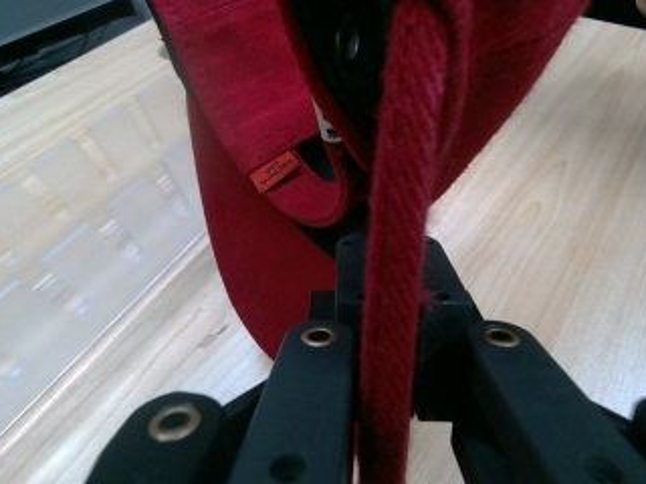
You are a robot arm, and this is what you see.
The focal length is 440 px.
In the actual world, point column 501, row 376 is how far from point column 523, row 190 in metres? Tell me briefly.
About 0.340 metres.
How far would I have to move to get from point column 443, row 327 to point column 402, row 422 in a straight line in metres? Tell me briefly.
0.018 metres or so.
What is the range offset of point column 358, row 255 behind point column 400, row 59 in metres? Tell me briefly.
Roughly 0.045 metres farther from the camera.
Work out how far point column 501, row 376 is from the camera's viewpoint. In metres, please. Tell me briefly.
0.064 metres or so.
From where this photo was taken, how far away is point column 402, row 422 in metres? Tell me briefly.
About 0.072 metres from the camera.
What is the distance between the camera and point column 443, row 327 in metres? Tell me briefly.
The camera is 0.077 metres from point column 443, row 327.
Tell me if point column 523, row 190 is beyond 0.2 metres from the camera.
yes
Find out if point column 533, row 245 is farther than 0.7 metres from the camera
no
